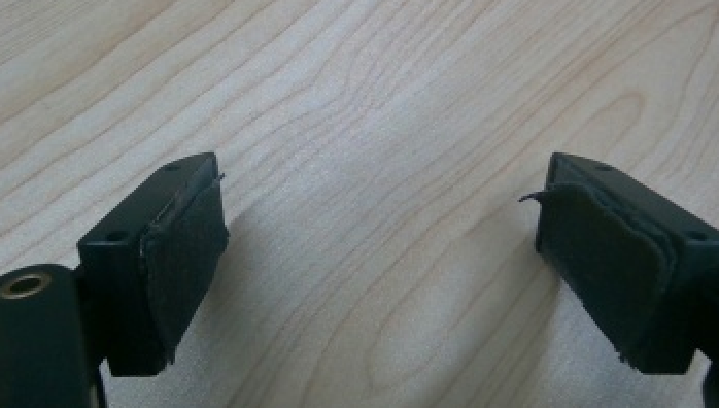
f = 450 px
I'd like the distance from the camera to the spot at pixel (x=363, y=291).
Maybe 9.9 centimetres.
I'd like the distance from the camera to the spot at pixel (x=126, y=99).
Maybe 11.9 centimetres.
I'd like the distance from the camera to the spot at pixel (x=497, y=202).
Maybe 10.9 centimetres.
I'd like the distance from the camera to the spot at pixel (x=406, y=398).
Maybe 9.1 centimetres.
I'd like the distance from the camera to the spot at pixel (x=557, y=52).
Maybe 12.9 centimetres.
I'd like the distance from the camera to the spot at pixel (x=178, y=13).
Maybe 13.2 centimetres.
